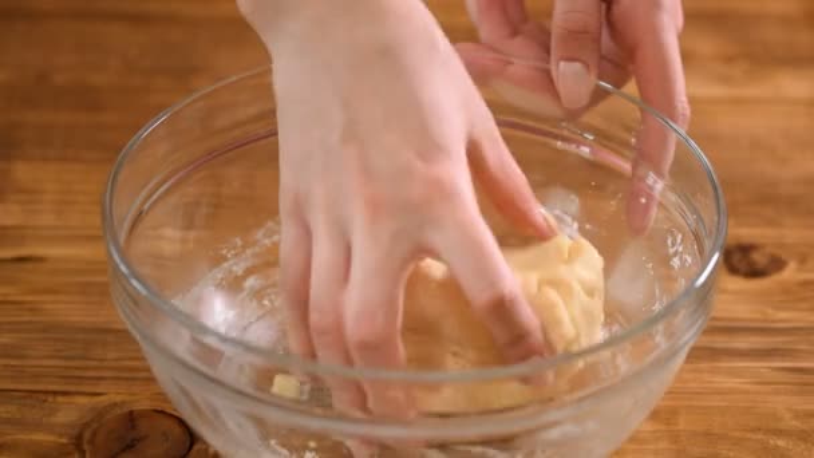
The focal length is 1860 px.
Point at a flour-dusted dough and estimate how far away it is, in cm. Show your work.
Pixel: (469, 338)
Edge pixels: (410, 364), (600, 276)
Span in pixels = √((600 - 410)² + (364 - 276)²) = 209 px
Physical span ≈ 8.2 cm
Depth = focal length × physical span / span in pixels = 1860 × 8.2 / 209 = 73.0 cm
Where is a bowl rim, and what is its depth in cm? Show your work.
Pixel: (402, 376)
Edge pixels: (113, 259), (712, 275)
Span in pixels = √((712 - 113)² + (275 - 259)²) = 599 px
Physical span ≈ 21.5 cm
Depth = focal length × physical span / span in pixels = 1860 × 21.5 / 599 = 66.8 cm
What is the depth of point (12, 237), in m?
0.903
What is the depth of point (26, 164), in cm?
96.0
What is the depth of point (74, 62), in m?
1.062
